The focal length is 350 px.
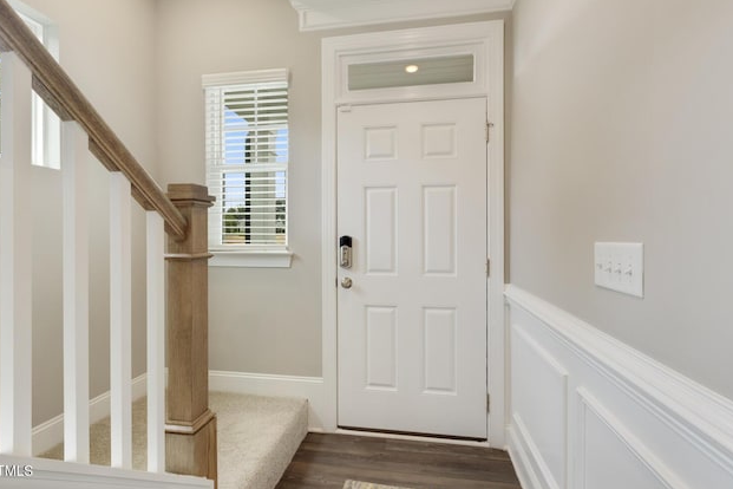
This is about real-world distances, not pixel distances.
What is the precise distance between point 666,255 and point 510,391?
1568 millimetres

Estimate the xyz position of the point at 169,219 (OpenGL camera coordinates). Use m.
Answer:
(-0.57, 0.07, -1.04)

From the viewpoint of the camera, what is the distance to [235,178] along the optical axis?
2.42 metres

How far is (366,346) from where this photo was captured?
2264 mm

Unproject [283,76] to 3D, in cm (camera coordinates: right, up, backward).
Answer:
(-54, 110, -231)

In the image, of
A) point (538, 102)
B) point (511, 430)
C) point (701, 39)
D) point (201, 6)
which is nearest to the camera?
point (701, 39)

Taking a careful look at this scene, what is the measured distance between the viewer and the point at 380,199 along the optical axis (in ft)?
7.29

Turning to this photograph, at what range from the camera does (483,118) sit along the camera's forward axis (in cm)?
210

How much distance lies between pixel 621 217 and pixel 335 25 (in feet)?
6.71

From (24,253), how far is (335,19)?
85.5 inches

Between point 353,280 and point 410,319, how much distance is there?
0.43 metres

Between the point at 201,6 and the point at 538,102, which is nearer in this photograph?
the point at 538,102

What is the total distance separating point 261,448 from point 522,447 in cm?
133

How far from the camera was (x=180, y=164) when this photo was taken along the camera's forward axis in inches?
97.4

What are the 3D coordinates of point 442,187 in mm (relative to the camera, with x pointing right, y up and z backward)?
(463, 351, -2156)

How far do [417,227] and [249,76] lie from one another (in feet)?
4.92

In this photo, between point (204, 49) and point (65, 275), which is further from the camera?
point (204, 49)

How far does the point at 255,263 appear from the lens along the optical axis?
93.7 inches

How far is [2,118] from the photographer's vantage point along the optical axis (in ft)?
2.15

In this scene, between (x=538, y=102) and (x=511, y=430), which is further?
(x=511, y=430)

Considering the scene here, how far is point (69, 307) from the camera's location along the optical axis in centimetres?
78

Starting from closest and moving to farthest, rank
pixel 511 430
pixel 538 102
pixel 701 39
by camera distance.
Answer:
pixel 701 39, pixel 538 102, pixel 511 430

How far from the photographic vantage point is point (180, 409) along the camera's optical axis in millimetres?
1099
